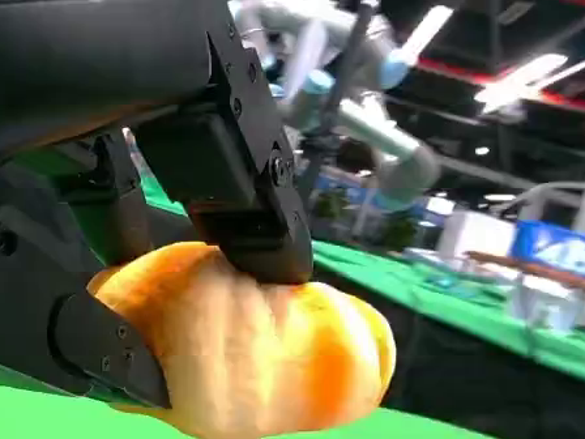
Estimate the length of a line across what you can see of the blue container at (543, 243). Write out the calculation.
Real size ≈ 6.7 cm
Edges: (570, 272), (580, 235)
Size in the image = √((580 - 570)² + (272 - 235)²) = 38 px
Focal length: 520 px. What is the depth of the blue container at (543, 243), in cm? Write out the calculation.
Distance from the camera = focal length · real size / size in the image = 520 · 6.7 / 38 = 91.7 cm
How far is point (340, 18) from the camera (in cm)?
165.0
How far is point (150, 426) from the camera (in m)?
0.32
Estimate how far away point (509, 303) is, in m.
0.83
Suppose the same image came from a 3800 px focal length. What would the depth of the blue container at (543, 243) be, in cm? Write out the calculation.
Distance from the camera = focal length · real size / size in the image = 3800 · 6.7 / 38 = 670.0 cm
